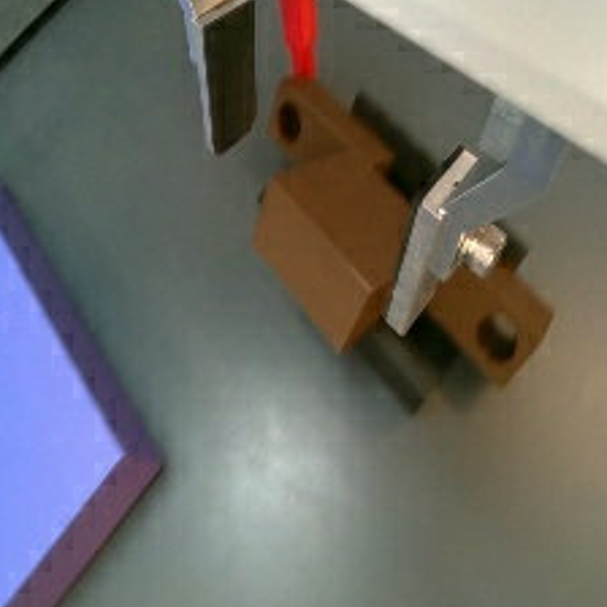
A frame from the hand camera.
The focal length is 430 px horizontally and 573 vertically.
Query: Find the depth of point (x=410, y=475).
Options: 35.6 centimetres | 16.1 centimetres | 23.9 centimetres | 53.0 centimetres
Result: 23.9 centimetres
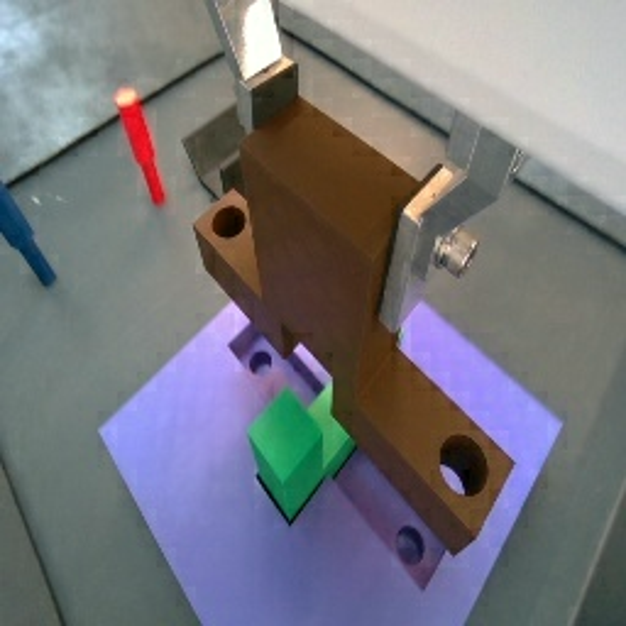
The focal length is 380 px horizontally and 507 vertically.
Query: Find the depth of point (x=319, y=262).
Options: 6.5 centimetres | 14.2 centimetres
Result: 14.2 centimetres
